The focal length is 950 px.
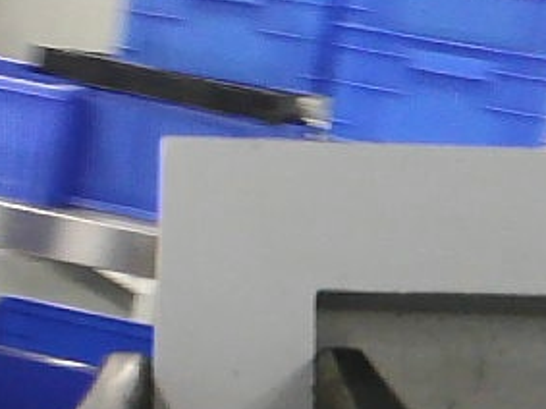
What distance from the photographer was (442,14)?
122.8cm

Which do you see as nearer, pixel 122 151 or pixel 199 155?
pixel 199 155

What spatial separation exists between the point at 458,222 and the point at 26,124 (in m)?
1.116

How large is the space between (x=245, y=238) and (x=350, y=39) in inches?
42.53

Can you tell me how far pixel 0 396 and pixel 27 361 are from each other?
83 millimetres

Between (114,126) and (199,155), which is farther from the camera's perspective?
(114,126)

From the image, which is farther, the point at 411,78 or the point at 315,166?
the point at 411,78

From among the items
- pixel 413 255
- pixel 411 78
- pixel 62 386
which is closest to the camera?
pixel 413 255

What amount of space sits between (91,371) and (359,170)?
153.7 centimetres

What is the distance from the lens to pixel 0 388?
5.338ft

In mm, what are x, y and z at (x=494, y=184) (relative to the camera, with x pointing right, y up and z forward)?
(30, 3, 130)

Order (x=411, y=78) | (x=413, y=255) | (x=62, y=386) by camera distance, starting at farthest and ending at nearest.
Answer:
1. (x=62, y=386)
2. (x=411, y=78)
3. (x=413, y=255)

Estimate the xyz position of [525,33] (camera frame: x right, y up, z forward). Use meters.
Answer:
(0.334, 0.226, 1.273)

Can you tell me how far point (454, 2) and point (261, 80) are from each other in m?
0.270

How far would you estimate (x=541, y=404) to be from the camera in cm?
13.3

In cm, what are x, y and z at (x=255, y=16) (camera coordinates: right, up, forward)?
(-2.3, 25.3, 127.1)

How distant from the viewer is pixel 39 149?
1196mm

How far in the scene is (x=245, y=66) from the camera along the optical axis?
1289mm

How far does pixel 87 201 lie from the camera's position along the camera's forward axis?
1294 millimetres

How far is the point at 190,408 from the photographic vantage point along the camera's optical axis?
11.6 centimetres

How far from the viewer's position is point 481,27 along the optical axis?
1244 millimetres

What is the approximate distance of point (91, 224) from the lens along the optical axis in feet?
3.768

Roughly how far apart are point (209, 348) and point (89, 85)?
118.2 centimetres
